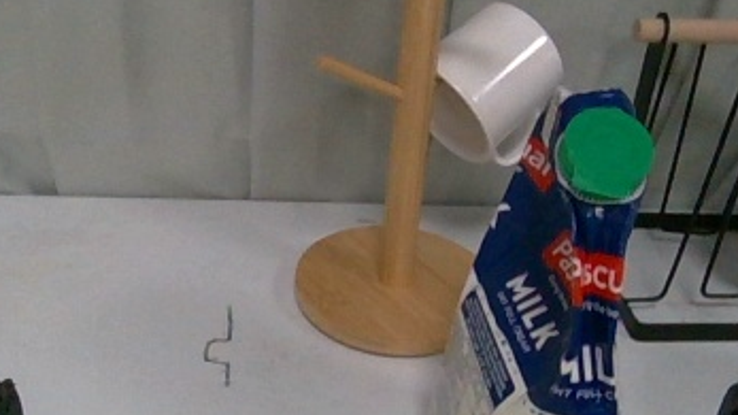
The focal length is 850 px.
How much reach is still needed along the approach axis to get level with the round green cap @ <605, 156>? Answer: 17.4 centimeters
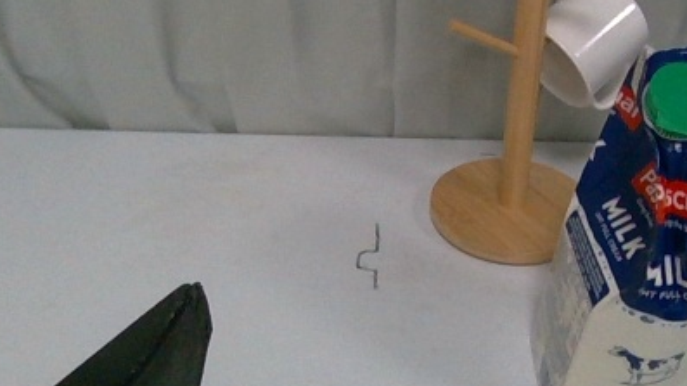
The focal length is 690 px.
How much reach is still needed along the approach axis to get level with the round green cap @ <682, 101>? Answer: 17.5 centimeters
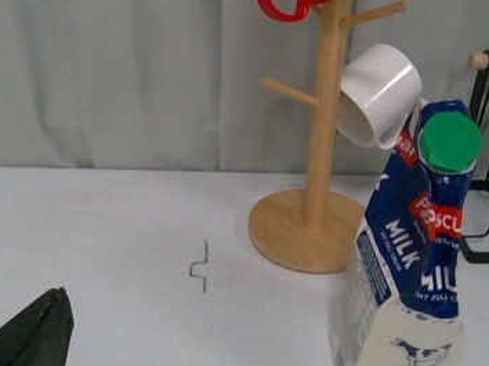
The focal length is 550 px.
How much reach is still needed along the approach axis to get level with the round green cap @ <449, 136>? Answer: 17.8 centimeters
